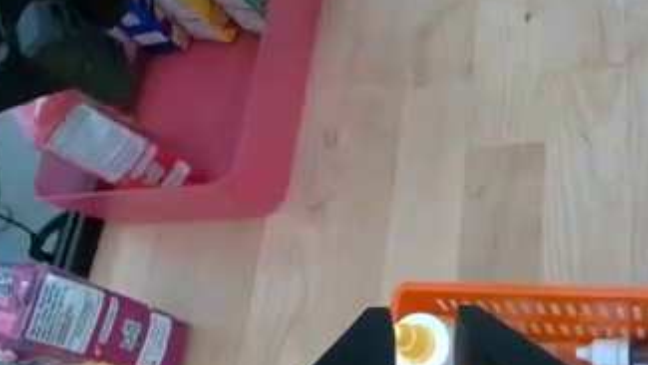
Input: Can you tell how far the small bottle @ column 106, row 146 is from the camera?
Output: 42.5 cm
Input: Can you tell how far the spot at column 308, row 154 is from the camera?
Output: 45.6 cm
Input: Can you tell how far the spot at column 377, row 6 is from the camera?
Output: 48.4 cm
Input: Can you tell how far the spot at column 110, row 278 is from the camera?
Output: 49.9 cm
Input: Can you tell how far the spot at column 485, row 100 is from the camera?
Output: 40.5 cm
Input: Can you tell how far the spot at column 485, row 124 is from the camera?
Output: 39.8 cm
